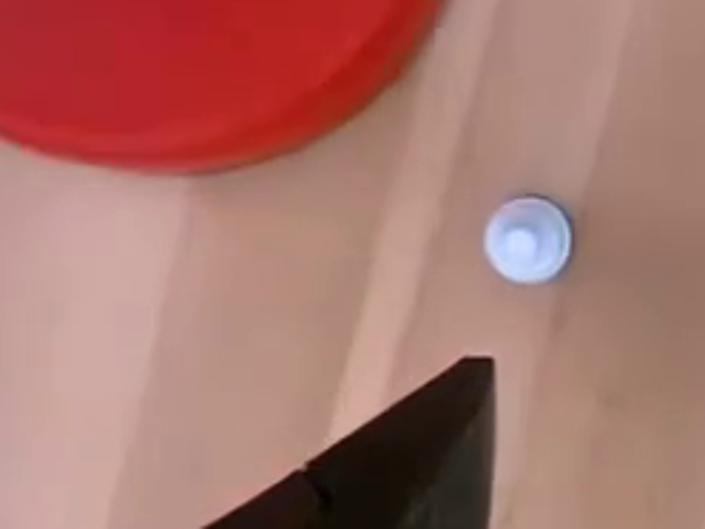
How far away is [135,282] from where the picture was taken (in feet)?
0.789

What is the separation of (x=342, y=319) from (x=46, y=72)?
0.083m

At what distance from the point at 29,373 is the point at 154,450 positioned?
3.5 centimetres

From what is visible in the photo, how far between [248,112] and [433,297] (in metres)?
0.060

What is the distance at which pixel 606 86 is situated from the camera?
21.1cm

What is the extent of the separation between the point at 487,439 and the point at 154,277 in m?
0.159

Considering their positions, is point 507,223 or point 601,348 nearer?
point 507,223

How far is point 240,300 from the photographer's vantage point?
0.771ft

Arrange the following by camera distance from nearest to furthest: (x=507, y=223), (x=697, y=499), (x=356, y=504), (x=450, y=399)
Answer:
(x=356, y=504) → (x=450, y=399) → (x=507, y=223) → (x=697, y=499)

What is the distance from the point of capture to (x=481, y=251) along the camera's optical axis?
0.723 ft

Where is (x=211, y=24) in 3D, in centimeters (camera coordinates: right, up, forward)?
(-2.8, 5.1, 20.5)

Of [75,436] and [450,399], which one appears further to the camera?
[75,436]

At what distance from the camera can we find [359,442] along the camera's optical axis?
0.264 feet

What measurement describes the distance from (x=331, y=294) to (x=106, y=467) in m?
0.069

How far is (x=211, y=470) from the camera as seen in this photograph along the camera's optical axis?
0.784ft

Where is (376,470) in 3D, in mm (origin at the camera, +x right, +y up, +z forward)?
(2, -16, 74)

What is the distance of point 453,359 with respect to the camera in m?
0.224

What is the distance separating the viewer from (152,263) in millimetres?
239

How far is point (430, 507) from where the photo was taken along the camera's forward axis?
0.073 m

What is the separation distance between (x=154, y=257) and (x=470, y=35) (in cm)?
9.3

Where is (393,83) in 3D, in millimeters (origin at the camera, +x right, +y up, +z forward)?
(10, 43, 223)

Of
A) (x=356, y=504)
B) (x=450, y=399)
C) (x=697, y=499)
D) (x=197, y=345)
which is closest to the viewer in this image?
(x=356, y=504)

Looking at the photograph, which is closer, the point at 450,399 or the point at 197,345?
the point at 450,399
